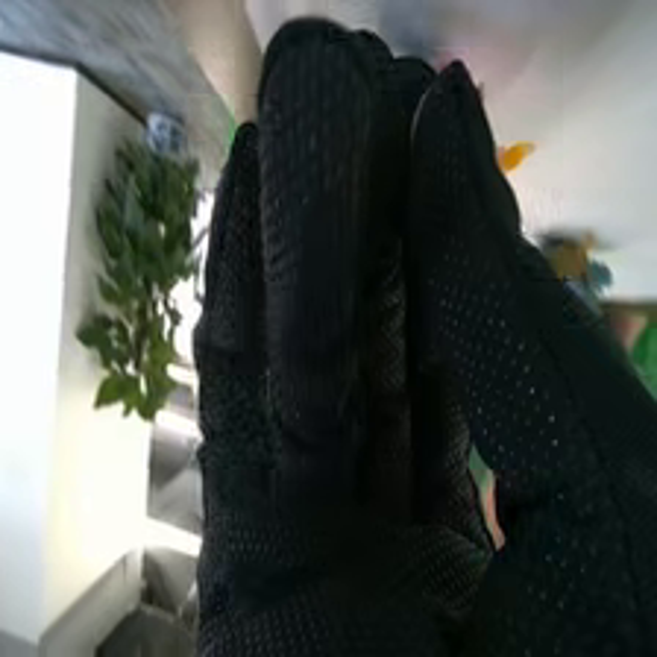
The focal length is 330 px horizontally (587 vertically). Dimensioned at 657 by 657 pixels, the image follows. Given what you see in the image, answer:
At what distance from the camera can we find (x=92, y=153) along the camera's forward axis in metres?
2.571

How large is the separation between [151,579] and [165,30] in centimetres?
316.3

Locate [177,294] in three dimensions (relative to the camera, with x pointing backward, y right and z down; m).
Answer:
(-3.259, -1.520, -0.175)

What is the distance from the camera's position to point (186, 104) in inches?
92.51

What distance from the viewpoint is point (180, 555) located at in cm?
353.4

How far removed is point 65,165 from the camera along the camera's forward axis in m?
2.381

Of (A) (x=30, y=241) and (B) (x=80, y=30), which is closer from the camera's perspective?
(B) (x=80, y=30)

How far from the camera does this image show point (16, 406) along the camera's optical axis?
239.8 centimetres

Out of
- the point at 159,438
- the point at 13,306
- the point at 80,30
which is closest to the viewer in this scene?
the point at 80,30

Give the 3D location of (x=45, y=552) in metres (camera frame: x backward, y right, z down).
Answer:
(-2.440, -2.123, 0.946)

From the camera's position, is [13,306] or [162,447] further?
[162,447]

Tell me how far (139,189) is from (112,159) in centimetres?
25.7

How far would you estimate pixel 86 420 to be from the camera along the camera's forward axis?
2742mm

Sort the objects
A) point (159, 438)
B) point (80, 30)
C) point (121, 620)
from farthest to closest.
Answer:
1. point (159, 438)
2. point (121, 620)
3. point (80, 30)

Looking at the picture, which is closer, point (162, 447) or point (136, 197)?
point (136, 197)

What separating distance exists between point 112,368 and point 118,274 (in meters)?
0.463

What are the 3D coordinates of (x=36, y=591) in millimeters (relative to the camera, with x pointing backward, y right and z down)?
(-2438, -2182, 1103)

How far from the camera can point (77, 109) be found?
2.414 m

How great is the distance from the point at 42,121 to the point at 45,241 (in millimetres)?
481

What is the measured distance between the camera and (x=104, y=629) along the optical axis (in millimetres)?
2966

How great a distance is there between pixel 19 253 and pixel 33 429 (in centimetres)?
72.7

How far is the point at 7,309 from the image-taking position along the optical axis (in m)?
2.375

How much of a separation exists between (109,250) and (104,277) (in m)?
0.139
